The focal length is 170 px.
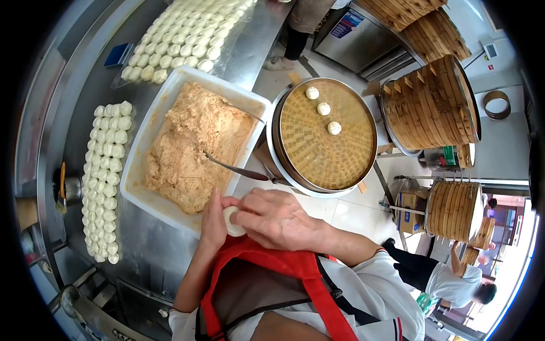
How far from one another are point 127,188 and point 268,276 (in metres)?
0.39

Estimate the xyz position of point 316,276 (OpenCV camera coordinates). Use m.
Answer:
(0.055, 0.150, 0.215)

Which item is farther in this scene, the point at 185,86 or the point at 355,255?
the point at 185,86

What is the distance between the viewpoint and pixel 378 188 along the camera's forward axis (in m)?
1.61

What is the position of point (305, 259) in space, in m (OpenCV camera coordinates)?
(0.043, 0.139, 0.251)

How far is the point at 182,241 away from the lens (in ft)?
1.42

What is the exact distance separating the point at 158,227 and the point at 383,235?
2.09 metres

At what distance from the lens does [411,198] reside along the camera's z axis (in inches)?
50.00

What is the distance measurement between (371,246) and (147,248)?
0.63m

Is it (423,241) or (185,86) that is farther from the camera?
(423,241)

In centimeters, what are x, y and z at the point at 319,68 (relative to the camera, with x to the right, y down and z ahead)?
(38.9, -96.1, 137.7)

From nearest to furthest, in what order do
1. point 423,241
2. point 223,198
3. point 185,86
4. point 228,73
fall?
point 223,198 < point 185,86 < point 228,73 < point 423,241

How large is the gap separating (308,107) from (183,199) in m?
0.58

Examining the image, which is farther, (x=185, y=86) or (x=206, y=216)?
(x=185, y=86)

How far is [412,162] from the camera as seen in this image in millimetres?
1778

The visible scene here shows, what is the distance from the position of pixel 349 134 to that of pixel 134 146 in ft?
2.65

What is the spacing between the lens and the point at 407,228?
4.302 ft

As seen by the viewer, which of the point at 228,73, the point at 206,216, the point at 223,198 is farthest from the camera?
the point at 228,73

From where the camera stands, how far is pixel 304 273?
22.5cm

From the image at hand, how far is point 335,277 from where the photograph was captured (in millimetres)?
222

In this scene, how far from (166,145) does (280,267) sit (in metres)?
0.30

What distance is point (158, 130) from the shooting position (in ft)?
1.19

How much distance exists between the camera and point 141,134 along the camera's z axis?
1.015 feet
